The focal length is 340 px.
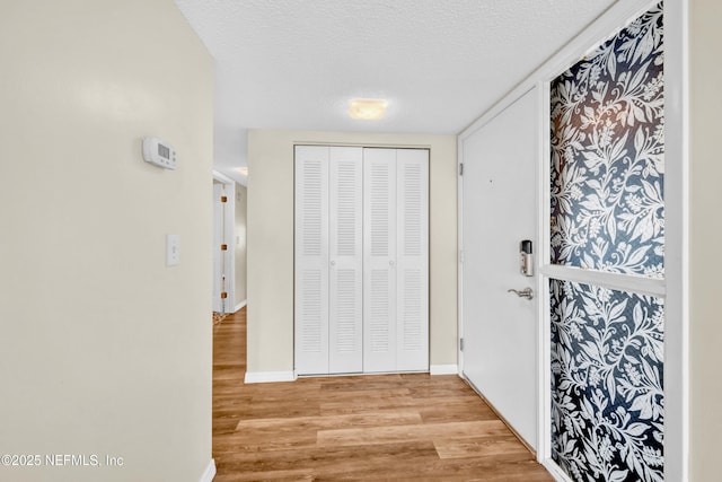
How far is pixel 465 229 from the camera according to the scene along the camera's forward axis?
2.96 metres

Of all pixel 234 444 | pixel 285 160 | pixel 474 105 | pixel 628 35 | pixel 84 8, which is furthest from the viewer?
pixel 285 160

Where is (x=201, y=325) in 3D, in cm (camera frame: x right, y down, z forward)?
(-78, 41, 165)

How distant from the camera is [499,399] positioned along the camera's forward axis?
7.67 ft

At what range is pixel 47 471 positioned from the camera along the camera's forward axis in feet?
2.55

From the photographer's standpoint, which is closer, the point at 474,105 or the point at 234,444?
the point at 234,444

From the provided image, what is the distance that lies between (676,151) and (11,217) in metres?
1.80

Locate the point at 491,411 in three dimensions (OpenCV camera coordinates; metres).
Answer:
(0.93, 1.22, 2.42)

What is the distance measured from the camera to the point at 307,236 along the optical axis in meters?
3.00

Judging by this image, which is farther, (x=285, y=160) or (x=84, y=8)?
(x=285, y=160)

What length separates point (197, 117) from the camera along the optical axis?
5.24ft

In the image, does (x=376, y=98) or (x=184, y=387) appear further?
(x=376, y=98)

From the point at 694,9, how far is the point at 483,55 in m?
0.84

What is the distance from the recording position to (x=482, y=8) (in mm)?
1380

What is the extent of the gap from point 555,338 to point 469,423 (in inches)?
34.7

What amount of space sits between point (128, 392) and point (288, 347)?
6.43 feet

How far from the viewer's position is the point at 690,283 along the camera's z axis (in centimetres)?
107

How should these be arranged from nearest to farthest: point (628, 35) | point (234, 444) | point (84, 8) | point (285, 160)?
point (84, 8)
point (628, 35)
point (234, 444)
point (285, 160)

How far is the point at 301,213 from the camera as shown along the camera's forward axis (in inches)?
118

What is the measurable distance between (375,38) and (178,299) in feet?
4.84

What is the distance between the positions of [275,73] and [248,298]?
181 cm

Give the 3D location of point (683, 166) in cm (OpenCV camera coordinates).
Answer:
(103, -24, 108)

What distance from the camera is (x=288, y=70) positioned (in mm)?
1908
